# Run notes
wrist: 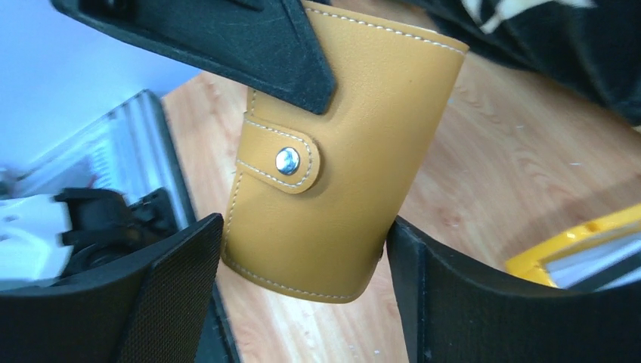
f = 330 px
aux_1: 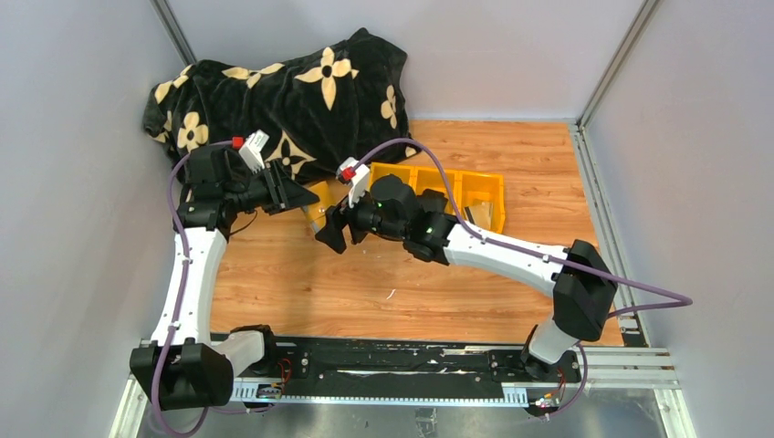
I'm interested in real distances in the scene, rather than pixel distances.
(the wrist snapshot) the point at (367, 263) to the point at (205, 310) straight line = 6.7 cm
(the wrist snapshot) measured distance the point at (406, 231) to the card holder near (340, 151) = 3.9 cm
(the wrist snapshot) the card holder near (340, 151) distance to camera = 10.9 cm
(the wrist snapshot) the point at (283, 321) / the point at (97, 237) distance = 20.3 cm
